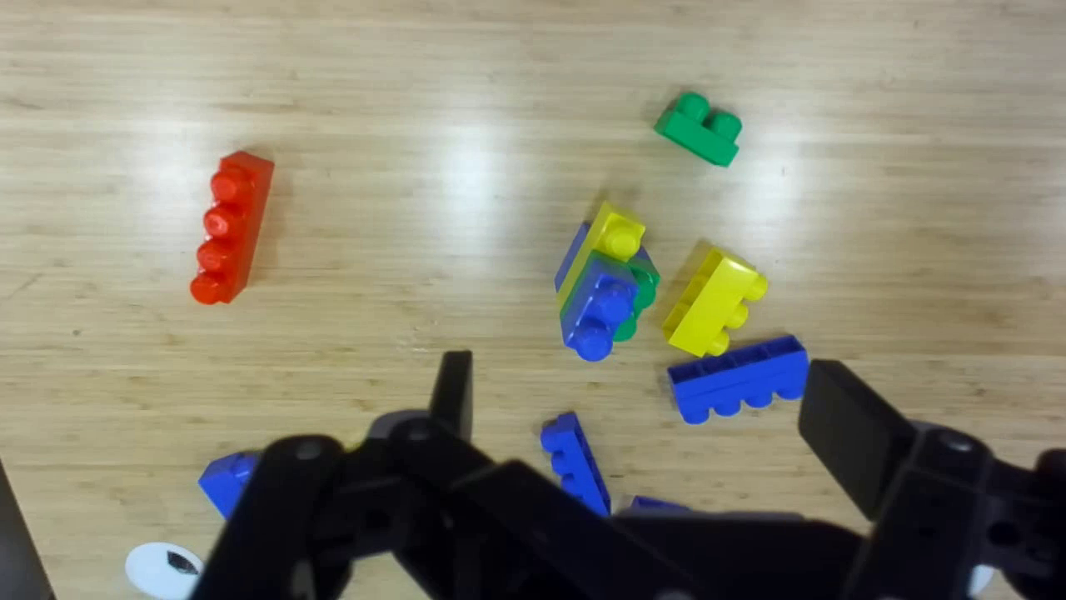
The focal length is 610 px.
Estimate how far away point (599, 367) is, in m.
0.614
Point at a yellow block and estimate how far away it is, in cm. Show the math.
Location: (727, 282)
Edges: (685, 350), (744, 261)
Apparent size = sqrt((744 - 685)**2 + (350 - 261)**2) = 107 px
Physical size ~ 9.6 cm
Depth = focal length * physical size / apparent size = 610 * 9.6 / 107 = 54.7 cm
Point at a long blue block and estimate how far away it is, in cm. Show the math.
Location: (734, 377)
Edges: (734, 351), (749, 405)
Apparent size = sqrt((749 - 734)**2 + (405 - 351)**2) = 56 px
Physical size ~ 5.7 cm
Depth = focal length * physical size / apparent size = 610 * 5.7 / 56 = 62.1 cm
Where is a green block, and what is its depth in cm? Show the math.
Location: (701, 134)
Edges: (669, 108), (738, 148)
Apparent size = sqrt((738 - 669)**2 + (148 - 108)**2) = 80 px
Physical size ~ 6.5 cm
Depth = focal length * physical size / apparent size = 610 * 6.5 / 80 = 49.6 cm
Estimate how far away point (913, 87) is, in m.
0.507
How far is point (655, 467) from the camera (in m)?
0.670
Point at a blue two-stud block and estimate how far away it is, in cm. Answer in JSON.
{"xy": [227, 473], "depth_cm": 62.7}
